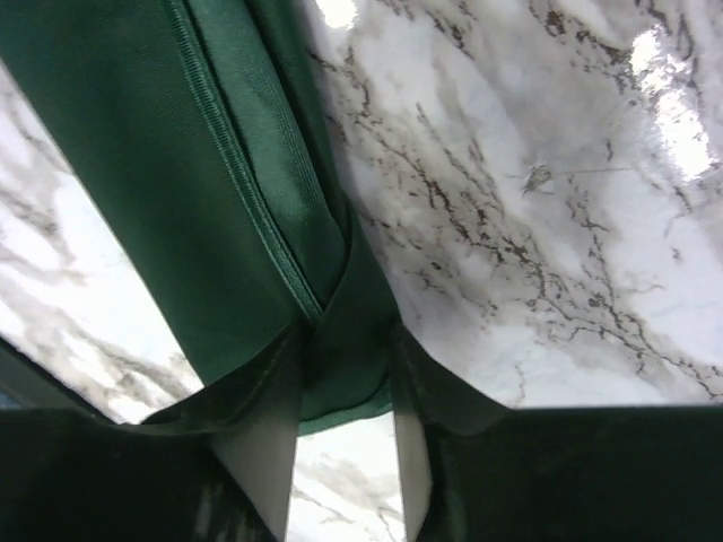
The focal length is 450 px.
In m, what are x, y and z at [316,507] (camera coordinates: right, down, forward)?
(-0.028, 0.137, 0.258)

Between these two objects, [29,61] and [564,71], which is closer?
[564,71]

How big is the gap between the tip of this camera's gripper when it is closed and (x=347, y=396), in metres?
0.022

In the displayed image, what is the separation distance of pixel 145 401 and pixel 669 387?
239 mm

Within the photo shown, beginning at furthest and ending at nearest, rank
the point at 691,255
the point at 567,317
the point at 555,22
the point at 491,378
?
the point at 491,378, the point at 567,317, the point at 691,255, the point at 555,22

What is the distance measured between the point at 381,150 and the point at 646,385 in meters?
0.109

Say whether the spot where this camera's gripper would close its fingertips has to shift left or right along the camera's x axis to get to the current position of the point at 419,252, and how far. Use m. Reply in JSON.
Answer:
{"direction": "right", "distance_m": 0.022}

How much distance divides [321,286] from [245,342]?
0.133ft

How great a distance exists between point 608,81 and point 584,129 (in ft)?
0.034

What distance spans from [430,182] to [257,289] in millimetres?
64

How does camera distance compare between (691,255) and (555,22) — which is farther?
(691,255)

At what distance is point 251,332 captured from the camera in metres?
0.151

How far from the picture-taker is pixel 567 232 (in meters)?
0.113

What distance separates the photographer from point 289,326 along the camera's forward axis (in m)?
0.139

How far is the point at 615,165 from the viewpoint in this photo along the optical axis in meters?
0.101

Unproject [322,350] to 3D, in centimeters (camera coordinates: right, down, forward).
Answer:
(-1.3, 2.5, 14.1)

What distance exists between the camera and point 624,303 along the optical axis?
0.121 metres

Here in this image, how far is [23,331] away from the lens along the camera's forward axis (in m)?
0.231

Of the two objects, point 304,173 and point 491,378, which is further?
point 491,378

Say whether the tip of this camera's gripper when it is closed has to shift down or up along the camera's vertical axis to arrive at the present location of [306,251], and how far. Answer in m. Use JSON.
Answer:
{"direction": "up", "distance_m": 0.026}

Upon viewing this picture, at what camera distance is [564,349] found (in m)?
0.137

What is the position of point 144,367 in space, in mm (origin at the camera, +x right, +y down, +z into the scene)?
(-109, 46, 217)

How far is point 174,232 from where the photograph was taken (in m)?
0.135

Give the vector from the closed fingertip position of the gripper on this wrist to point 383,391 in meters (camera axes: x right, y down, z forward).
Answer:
(0.013, 0.021, 0.002)

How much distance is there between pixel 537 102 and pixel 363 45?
0.041 metres

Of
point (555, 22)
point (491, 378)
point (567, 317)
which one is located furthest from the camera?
point (491, 378)

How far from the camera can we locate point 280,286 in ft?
0.445
